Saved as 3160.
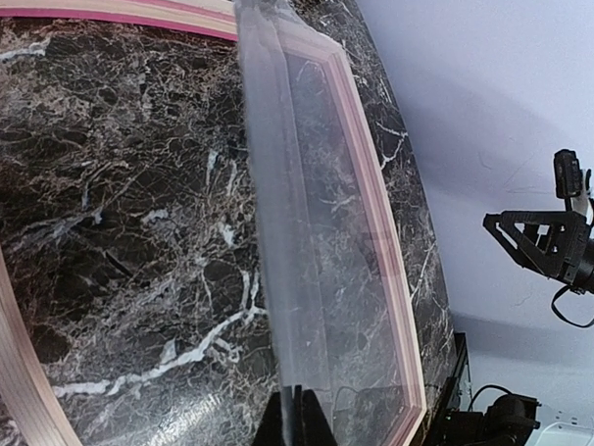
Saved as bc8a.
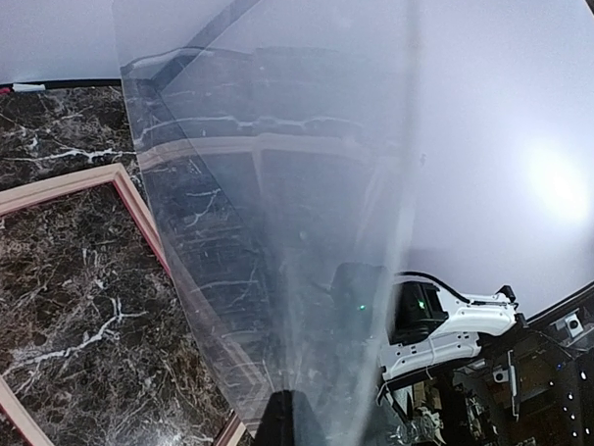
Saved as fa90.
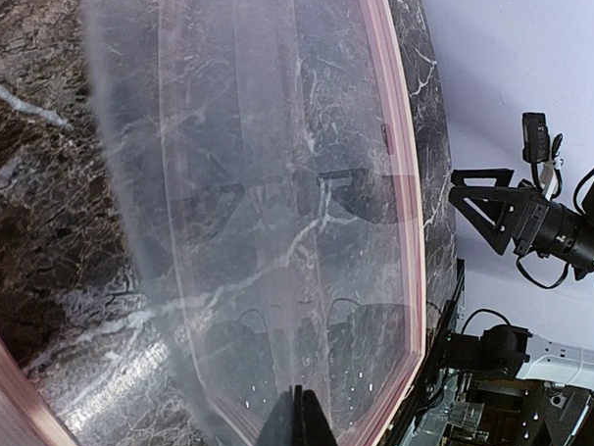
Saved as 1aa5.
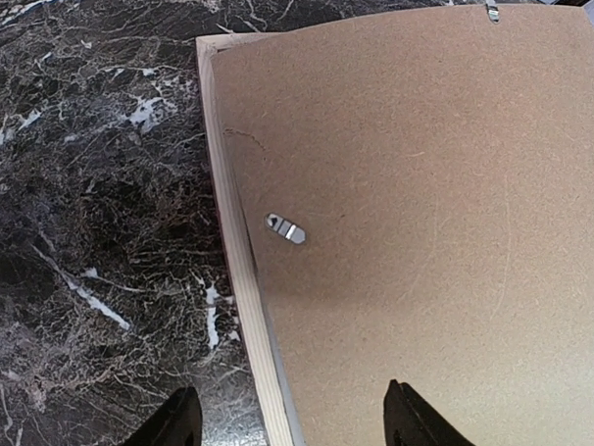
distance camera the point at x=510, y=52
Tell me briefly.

Maybe 17.1 cm.

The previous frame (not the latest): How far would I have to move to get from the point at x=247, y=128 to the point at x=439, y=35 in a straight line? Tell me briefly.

Just about 50.9 cm.

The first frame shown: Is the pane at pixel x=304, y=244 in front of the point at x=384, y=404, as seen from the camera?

Yes.

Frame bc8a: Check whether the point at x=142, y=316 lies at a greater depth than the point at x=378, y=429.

No.

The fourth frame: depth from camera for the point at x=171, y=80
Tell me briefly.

It's about 21.3 cm away.

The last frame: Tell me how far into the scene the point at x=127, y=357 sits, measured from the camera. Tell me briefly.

17.9 cm, roughly.

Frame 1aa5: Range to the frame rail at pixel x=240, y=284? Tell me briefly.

Roughly 20.1 cm.

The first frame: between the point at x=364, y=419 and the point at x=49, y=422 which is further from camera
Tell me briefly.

The point at x=364, y=419, I'd say.

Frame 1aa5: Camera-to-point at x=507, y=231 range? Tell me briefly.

The point at x=507, y=231 sits about 16.8 cm away.

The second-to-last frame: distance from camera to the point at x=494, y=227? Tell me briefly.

Looks like 29.1 cm.

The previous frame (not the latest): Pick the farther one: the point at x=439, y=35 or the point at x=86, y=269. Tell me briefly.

the point at x=439, y=35

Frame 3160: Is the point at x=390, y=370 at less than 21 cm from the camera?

No.

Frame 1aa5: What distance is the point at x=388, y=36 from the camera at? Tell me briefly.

It's roughly 18.3 cm from the lens.

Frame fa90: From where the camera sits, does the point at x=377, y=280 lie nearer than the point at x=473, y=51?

Yes.

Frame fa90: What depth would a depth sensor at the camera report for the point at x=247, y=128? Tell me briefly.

Maybe 15.2 cm.

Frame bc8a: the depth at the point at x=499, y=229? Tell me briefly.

About 66.4 cm.

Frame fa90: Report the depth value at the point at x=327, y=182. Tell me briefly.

It's 20.7 cm away.

